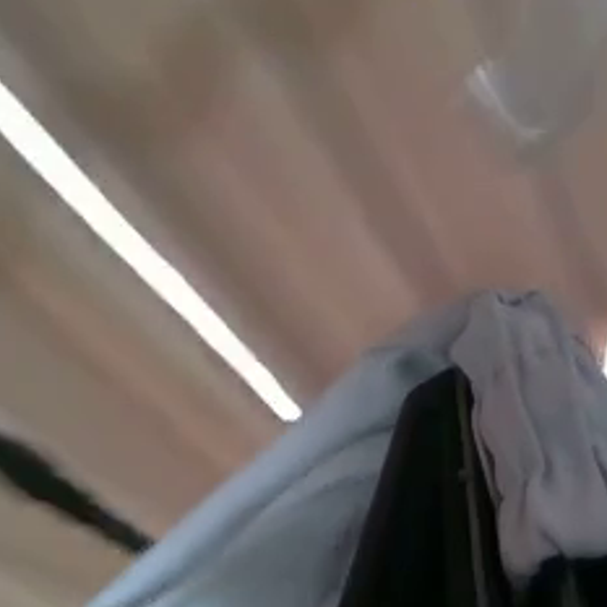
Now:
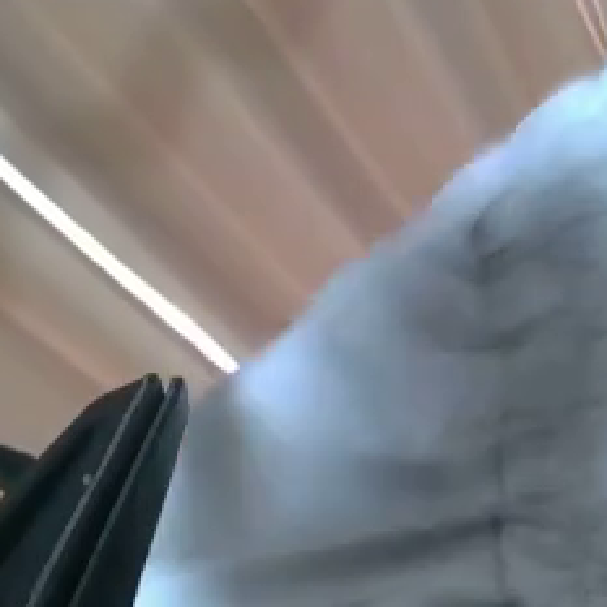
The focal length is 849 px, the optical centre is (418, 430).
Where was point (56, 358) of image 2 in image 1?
[75, 342]
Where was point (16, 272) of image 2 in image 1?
[33, 247]
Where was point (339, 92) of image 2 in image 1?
[380, 95]
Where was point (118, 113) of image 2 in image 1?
[153, 95]
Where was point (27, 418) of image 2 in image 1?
[28, 393]
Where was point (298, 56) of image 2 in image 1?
[342, 54]
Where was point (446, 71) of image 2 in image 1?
[491, 84]
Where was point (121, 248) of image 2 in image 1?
[141, 232]
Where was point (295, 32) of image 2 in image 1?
[342, 30]
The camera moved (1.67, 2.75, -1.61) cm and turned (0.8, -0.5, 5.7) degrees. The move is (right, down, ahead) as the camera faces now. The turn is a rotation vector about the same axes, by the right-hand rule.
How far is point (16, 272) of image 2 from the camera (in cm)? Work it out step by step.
Match in image 1: (33, 247)
Lens distortion: small
Corrected for the turn = (33, 247) rotated by (-0.8, 0.5, -5.7) degrees = (27, 299)
Disparity in y = 299 - 272 = 27 px
Pixels from centre = 299 - 430 = -131 px
Depth = (focal length × move down - pixels from centre × move ahead) / disparity = (849 × 2.75 - (-131) × (-1.61)) / 27 = (2334.75 - 210.91) / 27 = 2123.84 / 27 = 78.7 cm
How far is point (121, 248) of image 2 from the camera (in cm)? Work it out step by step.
Match in image 1: (141, 232)
Lens distortion: small
Corrected for the turn = (141, 232) rotated by (-0.8, 0.5, -5.7) degrees = (132, 273)
Disparity in y = 273 - 248 = 25 px
Pixels from centre = 273 - 430 = -157 px
Depth = (focal length × move down - pixels from centre × move ahead) / disparity = (849 × 2.75 - (-157) × (-1.61)) / 25 = (2334.75 - 252.77) / 25 = 2081.98 / 25 = 83.3 cm
